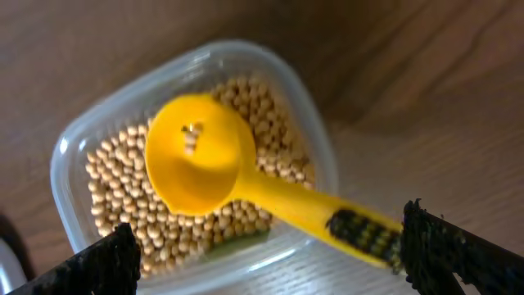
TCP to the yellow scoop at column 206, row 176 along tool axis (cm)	7.4
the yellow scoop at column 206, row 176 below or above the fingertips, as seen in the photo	above
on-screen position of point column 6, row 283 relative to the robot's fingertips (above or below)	below
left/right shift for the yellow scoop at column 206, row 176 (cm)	left: 3.4
